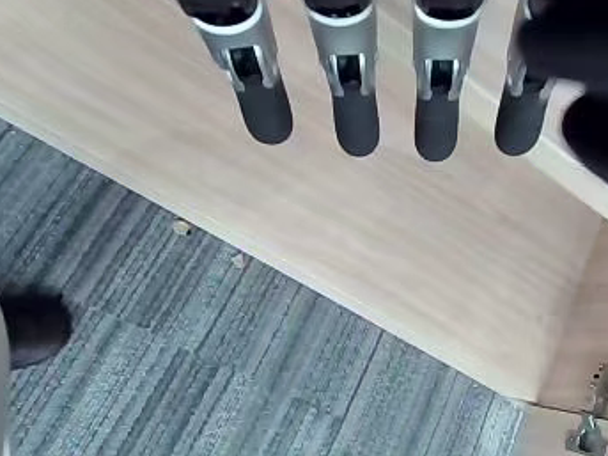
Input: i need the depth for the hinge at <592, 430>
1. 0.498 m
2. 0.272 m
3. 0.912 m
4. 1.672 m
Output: 1
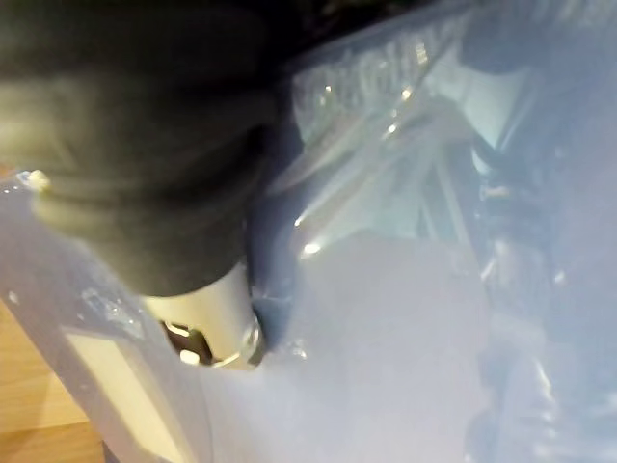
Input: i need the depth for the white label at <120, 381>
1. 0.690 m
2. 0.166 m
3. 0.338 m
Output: 2
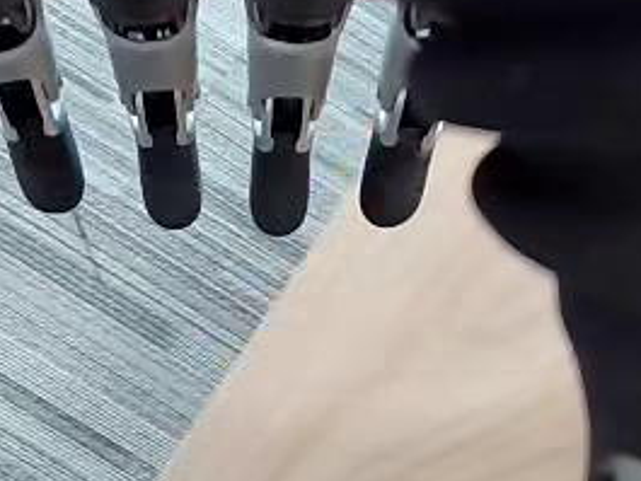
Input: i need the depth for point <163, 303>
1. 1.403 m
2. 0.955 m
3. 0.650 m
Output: 3
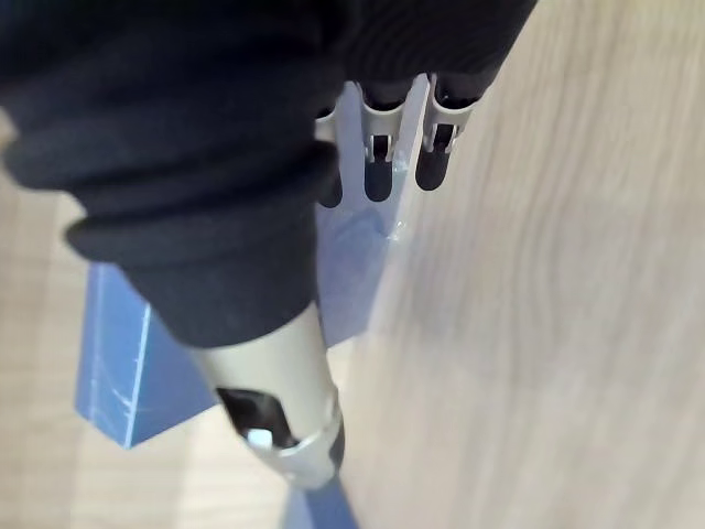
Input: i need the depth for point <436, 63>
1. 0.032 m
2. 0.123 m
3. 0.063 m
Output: 3
